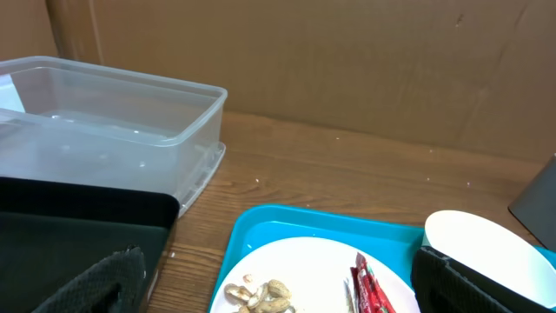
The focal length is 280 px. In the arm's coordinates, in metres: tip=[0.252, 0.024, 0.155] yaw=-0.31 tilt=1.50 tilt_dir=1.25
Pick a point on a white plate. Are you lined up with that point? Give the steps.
White plate: at (309, 262)
Spot straight below the gripper: below the image
Offset right in the image ≈ 0.056 m
Offset up in the image ≈ 0.130 m
Image right, in the arm's axes = (cos(yaw), sin(yaw)) = (cos(-0.31), sin(-0.31)) = (0.952, -0.305)
Image up, in the arm's axes = (-sin(yaw), cos(yaw)) = (0.305, 0.952)
Move = offset right × image right + offset up × image up = 0.056 × (0.952, -0.305) + 0.130 × (0.305, 0.952) = (0.093, 0.107) m
Goal = tip + move = (0.252, 0.024) + (0.093, 0.107) = (0.345, 0.131) m
Length of the move = √(0.093² + 0.107²) = 0.142 m
Lined up (within 0.02 m)? 0.142 ≥ 0.02, so no
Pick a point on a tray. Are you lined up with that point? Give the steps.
Tray: at (269, 223)
Spot straight below the gripper: below the image
Offset right in the image ≈ 0.014 m
Offset up in the image ≈ 0.187 m
Image right, in the arm's axes = (cos(yaw), sin(yaw)) = (cos(-0.31), sin(-0.31)) = (0.952, -0.305)
Image up, in the arm's axes = (-sin(yaw), cos(yaw)) = (0.305, 0.952)
Move = offset right × image right + offset up × image up = 0.014 × (0.952, -0.305) + 0.187 × (0.305, 0.952) = (0.070, 0.174) m
Goal = tip + move = (0.252, 0.024) + (0.070, 0.174) = (0.322, 0.198) m
Length of the move = √(0.070² + 0.174²) = 0.188 m
Lined up (within 0.02 m)? 0.188 ≥ 0.02, so no
